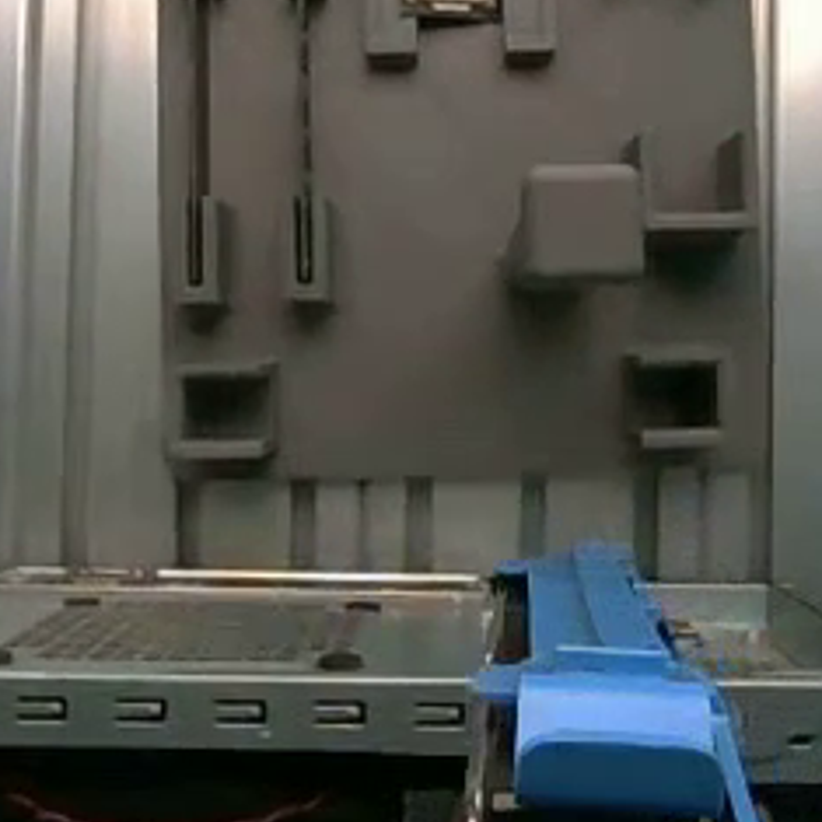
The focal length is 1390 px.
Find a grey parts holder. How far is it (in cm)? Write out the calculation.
Pixel: (466, 222)
Opposite edges: (161, 172), (755, 160)
Size in the image = sqrt((755 - 161)^2 + (172 - 160)^2) = 594 px
True size ≈ 20.2 cm
Depth = focal length * true size / size in the image = 1390 * 20.2 / 594 = 47.3 cm
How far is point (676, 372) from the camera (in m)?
0.46
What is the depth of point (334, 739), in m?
0.30
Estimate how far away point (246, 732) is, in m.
0.30
